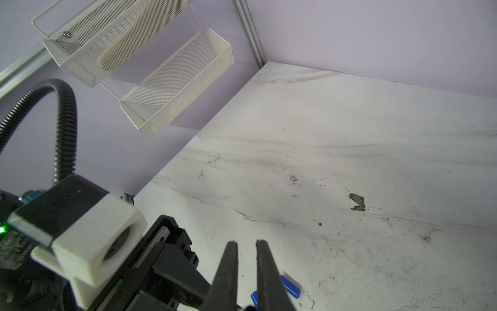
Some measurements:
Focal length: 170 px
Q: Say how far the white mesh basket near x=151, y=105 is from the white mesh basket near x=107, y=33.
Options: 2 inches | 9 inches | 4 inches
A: 9 inches
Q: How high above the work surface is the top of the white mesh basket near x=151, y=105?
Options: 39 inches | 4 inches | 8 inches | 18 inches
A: 8 inches
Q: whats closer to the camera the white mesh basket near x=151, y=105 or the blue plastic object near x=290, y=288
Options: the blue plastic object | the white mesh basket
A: the blue plastic object
